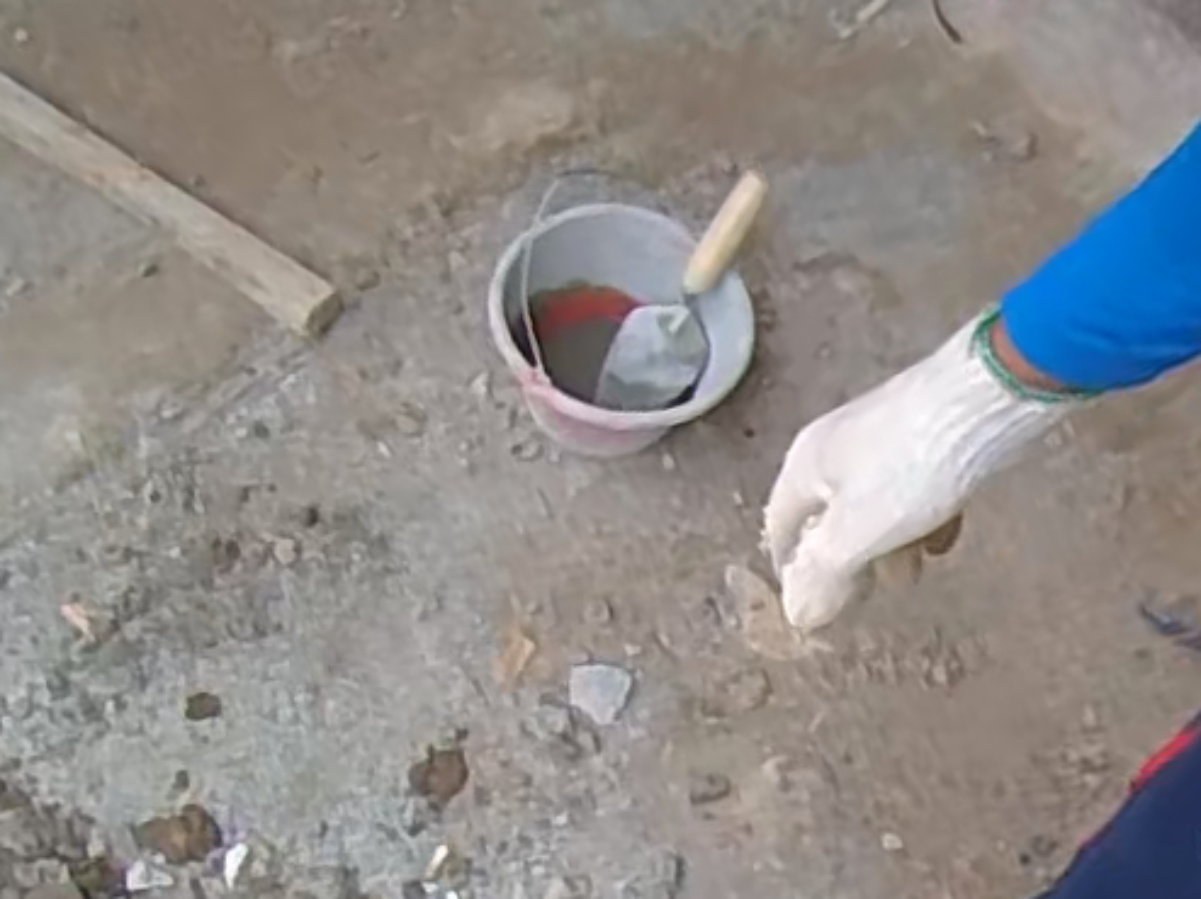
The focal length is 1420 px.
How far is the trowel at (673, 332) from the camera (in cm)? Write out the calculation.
Endpoints: (746, 171), (635, 412)
Actual size ≈ 25.9 cm
Size in the image = √((746 - 635)² + (412 - 171)²) = 265 px
Distance = focal length · actual size / size in the image = 1420 · 25.9 / 265 = 138.8 cm
